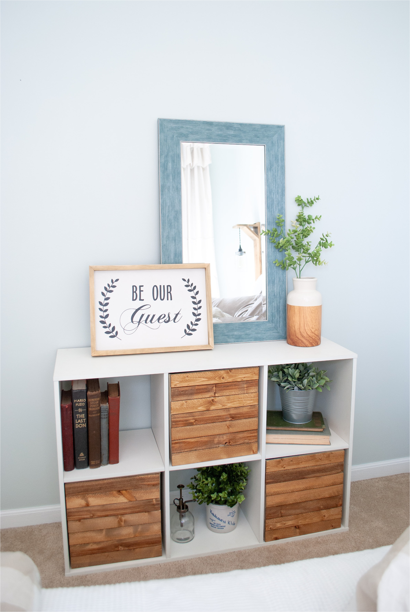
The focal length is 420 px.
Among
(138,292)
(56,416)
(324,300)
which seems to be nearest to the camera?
(56,416)

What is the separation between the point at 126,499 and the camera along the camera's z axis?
148cm

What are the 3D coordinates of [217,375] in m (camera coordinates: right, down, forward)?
(0.04, 0.25, 1.49)

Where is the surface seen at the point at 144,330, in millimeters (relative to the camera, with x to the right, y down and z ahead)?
(-233, 94, 1622)

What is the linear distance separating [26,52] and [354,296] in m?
1.69

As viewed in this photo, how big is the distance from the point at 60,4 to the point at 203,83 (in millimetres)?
590

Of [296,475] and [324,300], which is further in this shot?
[324,300]

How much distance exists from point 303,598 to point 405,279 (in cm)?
165

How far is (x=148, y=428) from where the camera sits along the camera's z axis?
72.2 inches

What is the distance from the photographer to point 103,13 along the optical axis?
160 centimetres

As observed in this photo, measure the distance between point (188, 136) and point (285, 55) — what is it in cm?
58

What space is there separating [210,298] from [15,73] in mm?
1099

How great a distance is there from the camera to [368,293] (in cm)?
203

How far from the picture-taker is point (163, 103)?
1.69 metres

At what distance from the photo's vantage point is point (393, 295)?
81.4 inches

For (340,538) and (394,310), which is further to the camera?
(394,310)

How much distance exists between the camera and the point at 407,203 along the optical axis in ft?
6.66

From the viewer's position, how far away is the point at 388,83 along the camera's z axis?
6.35 ft

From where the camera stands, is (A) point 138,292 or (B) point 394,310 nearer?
(A) point 138,292

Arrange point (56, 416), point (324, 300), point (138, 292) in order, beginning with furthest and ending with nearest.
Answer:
point (324, 300) → point (138, 292) → point (56, 416)

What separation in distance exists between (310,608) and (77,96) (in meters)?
1.73

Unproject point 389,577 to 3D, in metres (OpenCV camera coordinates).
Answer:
(0.30, 0.44, 0.68)

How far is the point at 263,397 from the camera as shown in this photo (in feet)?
5.10
